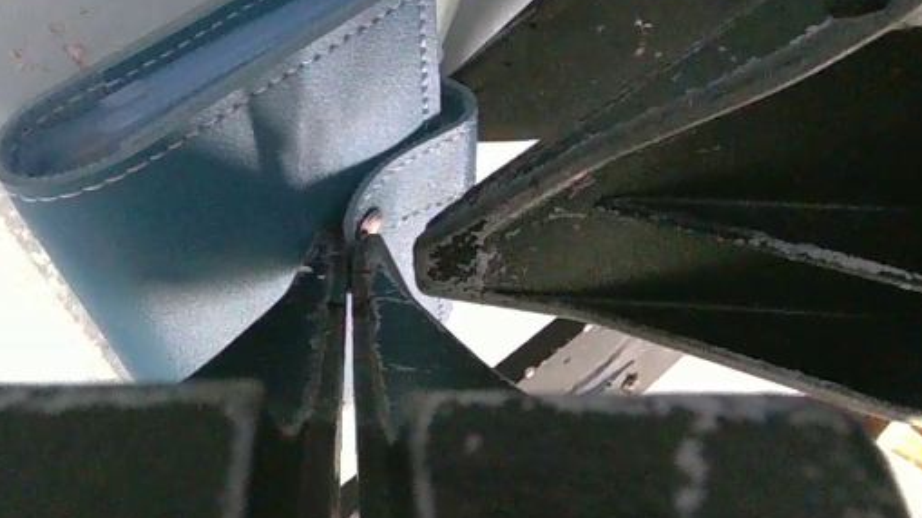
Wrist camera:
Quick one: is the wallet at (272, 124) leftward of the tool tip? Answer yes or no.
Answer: Yes.
